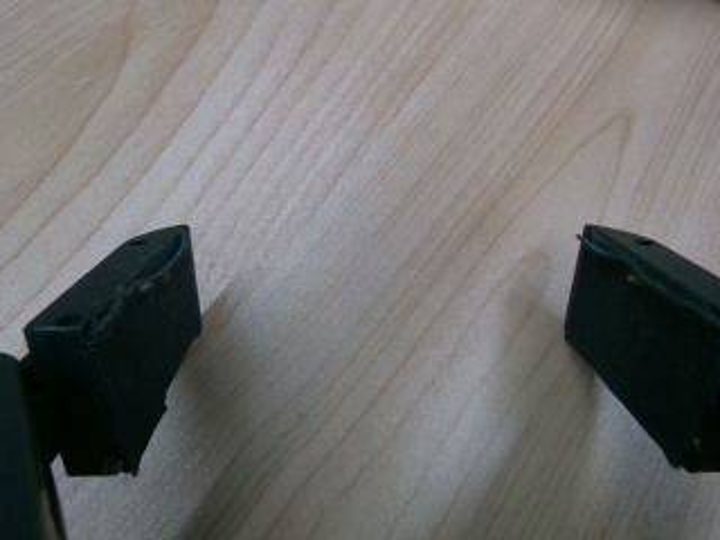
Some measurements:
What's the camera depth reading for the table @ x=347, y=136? about 4.8 inches
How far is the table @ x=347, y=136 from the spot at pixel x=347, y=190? about 0.6 inches
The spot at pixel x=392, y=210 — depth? about 4.5 inches
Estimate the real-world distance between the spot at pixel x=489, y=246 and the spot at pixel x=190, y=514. about 3.2 inches
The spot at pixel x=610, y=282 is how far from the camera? about 3.2 inches
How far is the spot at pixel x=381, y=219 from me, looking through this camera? about 4.4 inches
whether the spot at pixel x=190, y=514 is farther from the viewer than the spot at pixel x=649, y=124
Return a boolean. false
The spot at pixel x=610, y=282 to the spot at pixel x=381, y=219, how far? about 2.0 inches
